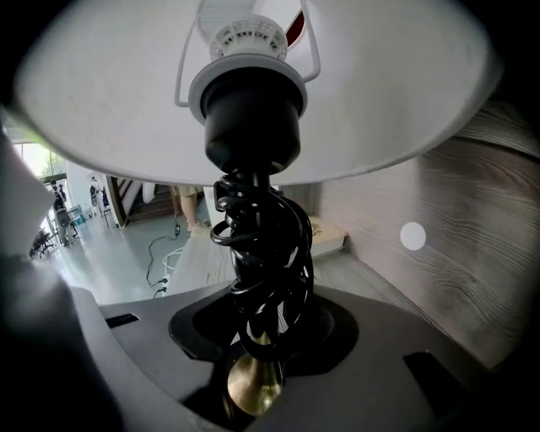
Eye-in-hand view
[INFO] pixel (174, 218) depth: 2.020 m
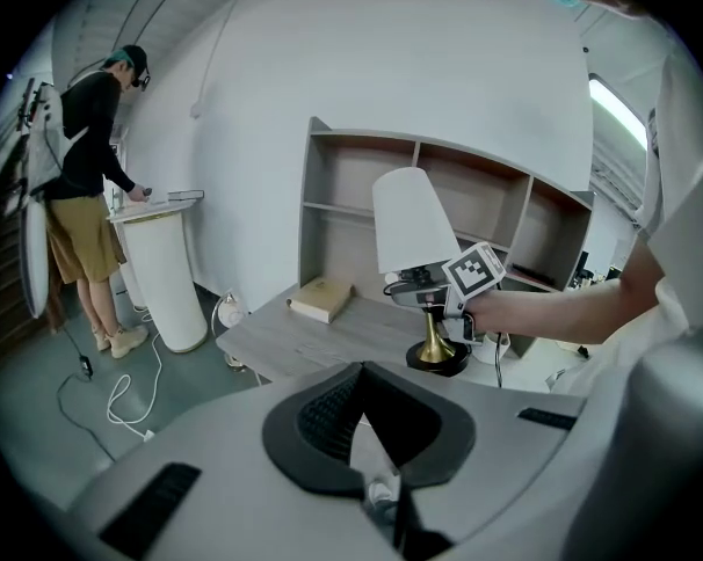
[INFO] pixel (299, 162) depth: 0.602 m
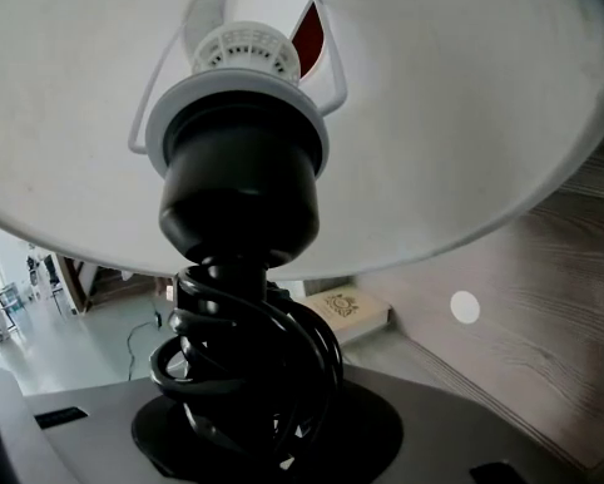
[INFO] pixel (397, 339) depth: 0.343 m
